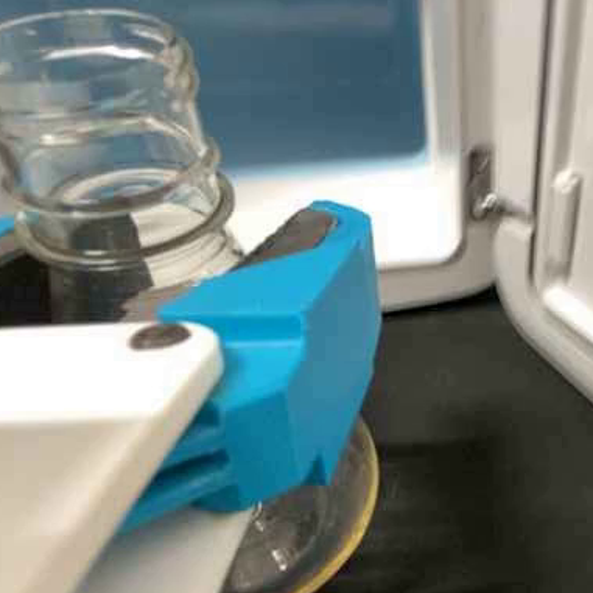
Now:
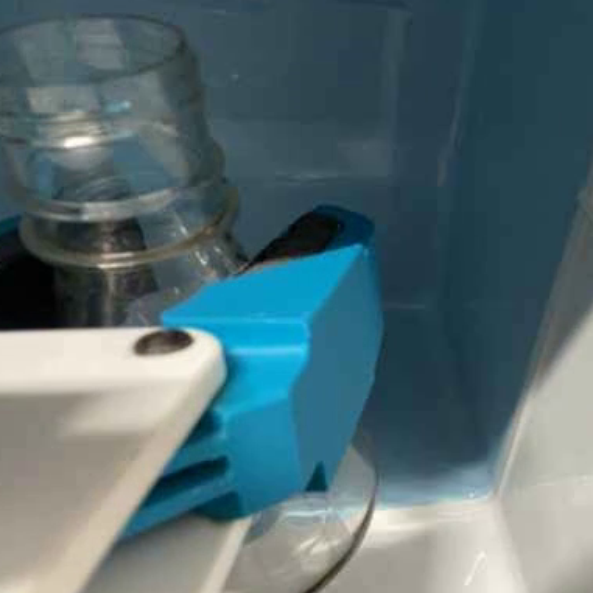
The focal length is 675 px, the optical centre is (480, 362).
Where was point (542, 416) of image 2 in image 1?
[433, 22]
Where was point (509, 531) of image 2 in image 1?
[438, 171]
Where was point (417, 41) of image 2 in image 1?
out of view
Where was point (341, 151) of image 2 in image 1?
out of view
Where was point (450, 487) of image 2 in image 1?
[399, 165]
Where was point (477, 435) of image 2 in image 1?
[422, 128]
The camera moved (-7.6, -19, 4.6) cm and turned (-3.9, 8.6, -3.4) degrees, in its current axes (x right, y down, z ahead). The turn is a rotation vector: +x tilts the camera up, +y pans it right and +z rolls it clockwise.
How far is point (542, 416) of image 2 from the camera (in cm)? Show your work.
In image 1: (433, 22)
Lens distortion: small
Without the rotation = (433, 22) rotated by (3.9, -8.6, 3.4) degrees = (349, -51)
Parallax in y = -51 - 416 = -467 px
Pixels from centre = -51 - 362 = -413 px
Depth = (focal length · move down - pixels from centre · move ahead) / parallax = (675 · (-19) - (-413) · 4.6) / (-467) = (-12825 - (-1899.8)) / (-467) = -10925.2 / (-467) = 23.4 cm
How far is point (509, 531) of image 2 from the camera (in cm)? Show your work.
In image 1: (438, 171)
Lens distortion: small
Without the rotation = (438, 171) rotated by (3.9, -8.6, 3.4) degrees = (346, 111)
Parallax in y = 111 - 531 = -420 px
Pixels from centre = 111 - 362 = -251 px
Depth = (focal length · move down - pixels from centre · move ahead) / parallax = (675 · (-19) - (-251) · 4.6) / (-420) = (-12825 - (-1154.6)) / (-420) = -11670.4 / (-420) = 27.8 cm
